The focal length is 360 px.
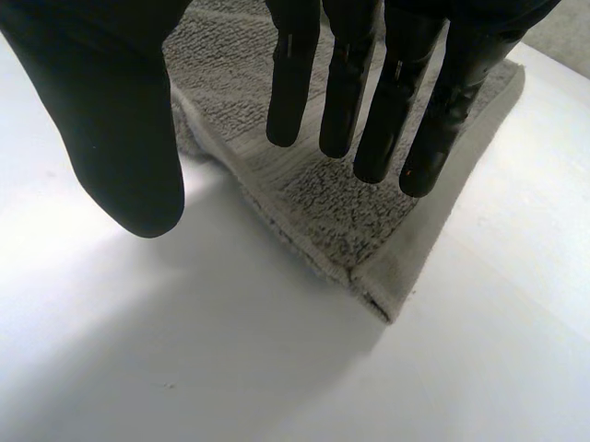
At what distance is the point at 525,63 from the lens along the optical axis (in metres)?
0.495

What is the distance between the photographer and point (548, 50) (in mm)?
549

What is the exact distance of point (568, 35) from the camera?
529 millimetres

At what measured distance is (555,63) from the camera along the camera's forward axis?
0.521 meters

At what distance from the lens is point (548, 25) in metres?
0.536

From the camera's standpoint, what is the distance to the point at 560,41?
53.7 cm
